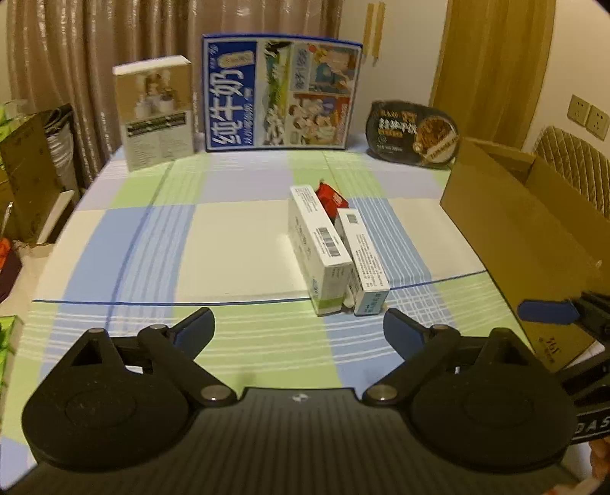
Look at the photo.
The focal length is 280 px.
Tell me if the spot at pixel (309, 25) is farther away than the spot at pixel (492, 78). Return a boolean.
True

Work out whether the spot at pixel (330, 308) or the spot at pixel (434, 352) is the more distant one. Reply in plain English.
My answer is the spot at pixel (330, 308).

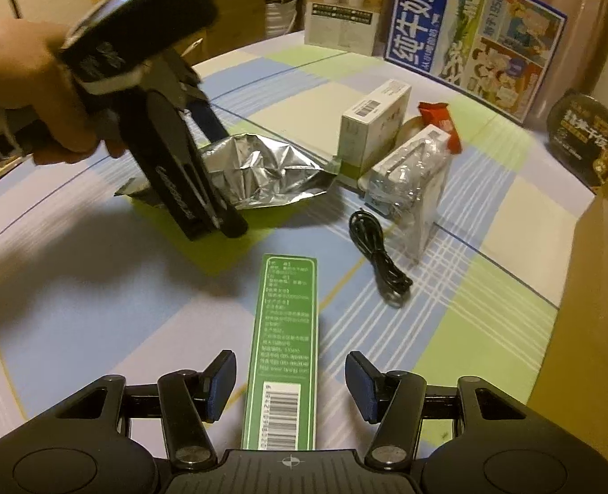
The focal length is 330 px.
Tell me if the spot at pixel (217, 444) is farther away than the spot at pixel (190, 423). Return a boolean.
True

Work out whether the spot at pixel (513, 299) or the spot at pixel (550, 106) is the more distant one. Reply in plain English.
My answer is the spot at pixel (550, 106).

